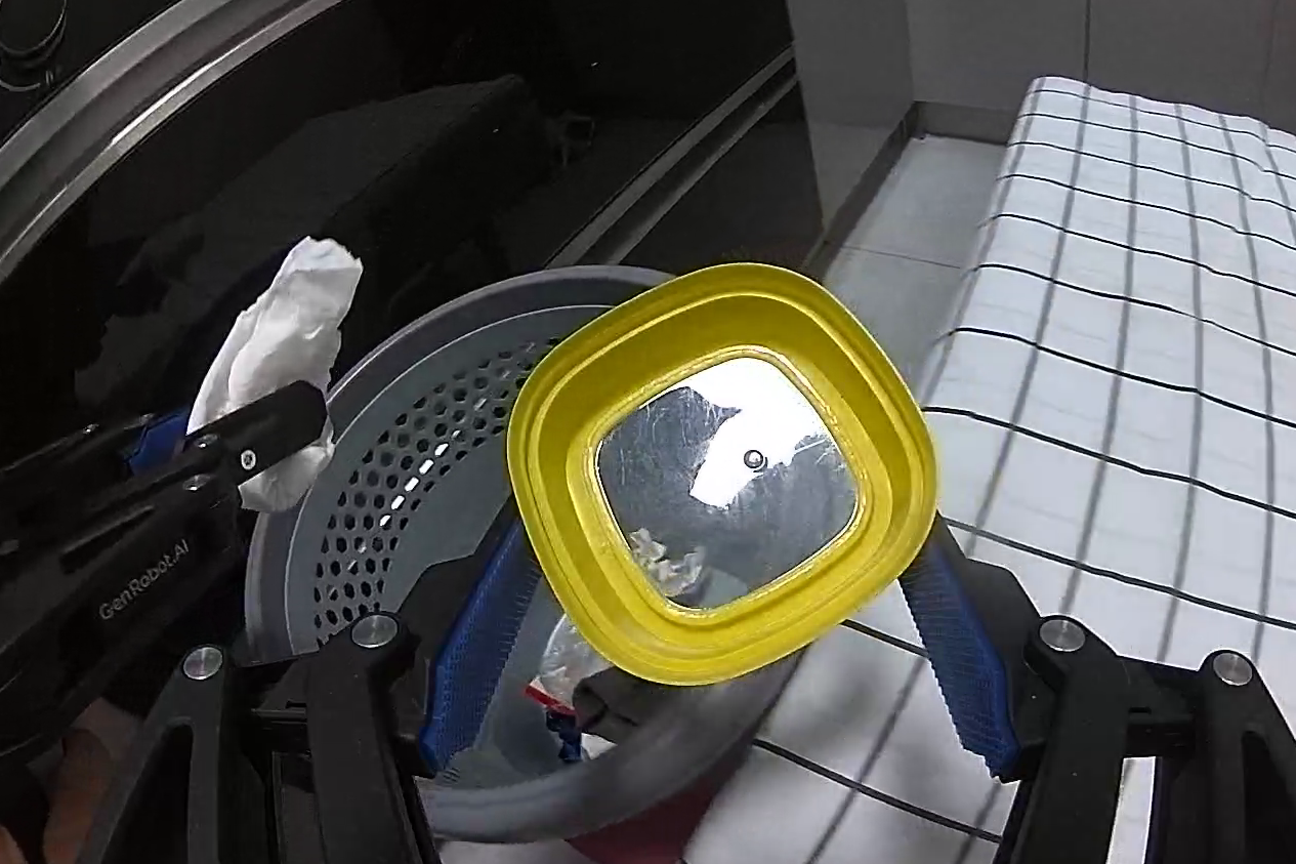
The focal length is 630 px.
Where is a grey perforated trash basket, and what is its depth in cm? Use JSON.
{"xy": [415, 482], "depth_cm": 34.3}
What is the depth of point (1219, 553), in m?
0.165
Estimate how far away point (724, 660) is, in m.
0.090
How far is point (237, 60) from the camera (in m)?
0.224
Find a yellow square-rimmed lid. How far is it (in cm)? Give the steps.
Pixel: (722, 463)
Edge pixels: (542, 566), (899, 375)
Span in pixels = √((899 − 542)² + (566 − 375)²) = 405 px
Actual span ≈ 7.2 cm
Distance from the camera = focal length × actual span ÷ span in pixels = 630 × 7.2 ÷ 405 = 11.2 cm
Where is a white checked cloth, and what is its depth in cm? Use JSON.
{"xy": [1228, 384], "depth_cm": 20.9}
